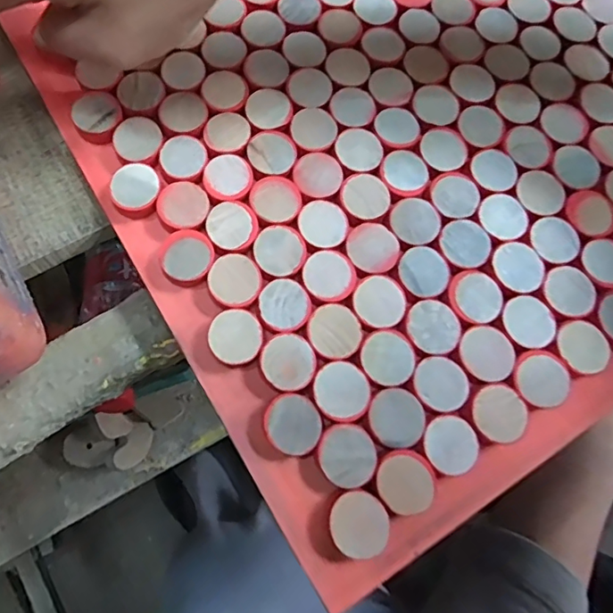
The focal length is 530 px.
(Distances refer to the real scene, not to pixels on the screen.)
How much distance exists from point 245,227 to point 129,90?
8.5 cm

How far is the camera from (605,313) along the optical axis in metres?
0.241

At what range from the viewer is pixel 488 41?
0.850 ft

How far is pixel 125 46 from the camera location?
0.168 metres

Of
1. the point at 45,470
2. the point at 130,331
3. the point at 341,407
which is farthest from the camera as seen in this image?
the point at 45,470

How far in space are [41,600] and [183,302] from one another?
408mm

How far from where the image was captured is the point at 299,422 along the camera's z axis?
21.2 centimetres

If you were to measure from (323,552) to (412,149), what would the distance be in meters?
0.169

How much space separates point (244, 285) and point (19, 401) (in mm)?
113

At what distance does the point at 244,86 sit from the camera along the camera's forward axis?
0.233 metres

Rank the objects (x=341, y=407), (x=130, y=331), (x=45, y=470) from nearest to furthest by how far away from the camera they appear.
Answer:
(x=341, y=407), (x=130, y=331), (x=45, y=470)

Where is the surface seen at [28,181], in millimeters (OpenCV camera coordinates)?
(-129, -57, 222)

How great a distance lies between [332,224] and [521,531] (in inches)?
7.76

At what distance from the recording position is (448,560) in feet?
1.067

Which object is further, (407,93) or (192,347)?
(407,93)

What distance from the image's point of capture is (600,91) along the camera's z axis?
26.3cm

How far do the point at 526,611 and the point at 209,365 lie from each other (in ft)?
0.647

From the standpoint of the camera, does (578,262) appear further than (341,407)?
Yes

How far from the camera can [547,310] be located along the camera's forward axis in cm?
23.6

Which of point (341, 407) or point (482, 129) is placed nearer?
point (341, 407)

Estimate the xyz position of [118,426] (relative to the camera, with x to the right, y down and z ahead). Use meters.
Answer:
(-0.169, 0.106, 0.471)

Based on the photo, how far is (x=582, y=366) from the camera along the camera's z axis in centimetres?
23.5

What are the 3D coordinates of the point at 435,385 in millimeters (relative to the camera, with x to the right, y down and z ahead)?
(49, 29, 223)
